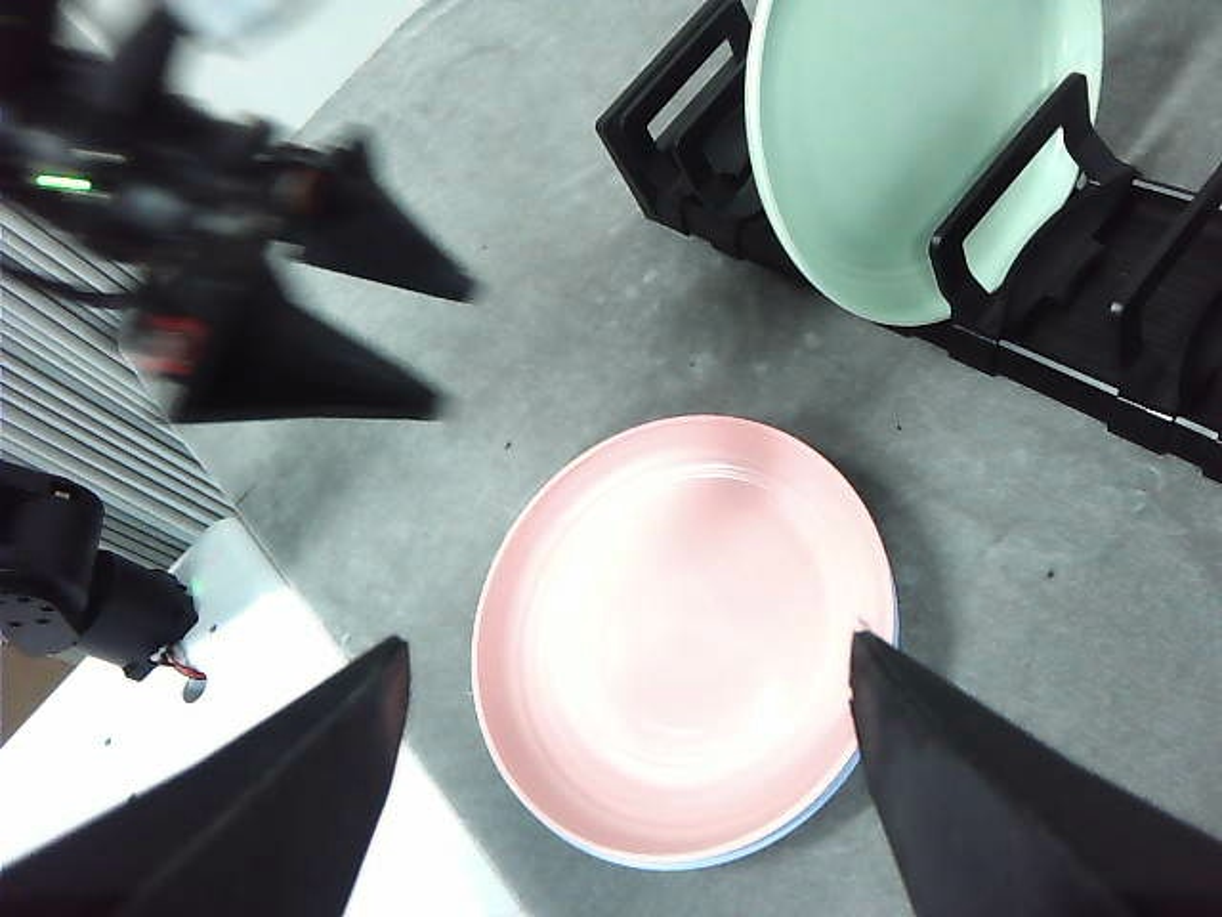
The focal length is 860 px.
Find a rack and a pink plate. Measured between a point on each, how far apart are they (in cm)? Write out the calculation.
Rack: at (1110, 249), depth: about 40.4 cm
Pink plate: at (680, 591), depth: about 41.0 cm
Difference in the image plane: about 25.7 cm
Depth difference = 41.0 - 40.4 = 0.6 cm
Straight-line distance = sqrt(difference in the image plane^2 + depth difference^2) = sqrt(25.7^2 + 0.6^2) = 25.7 cm
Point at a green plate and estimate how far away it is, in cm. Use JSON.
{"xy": [884, 104], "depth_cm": 38.0}
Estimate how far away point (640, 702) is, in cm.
39.3
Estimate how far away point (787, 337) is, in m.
0.469
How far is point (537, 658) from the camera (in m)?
0.421
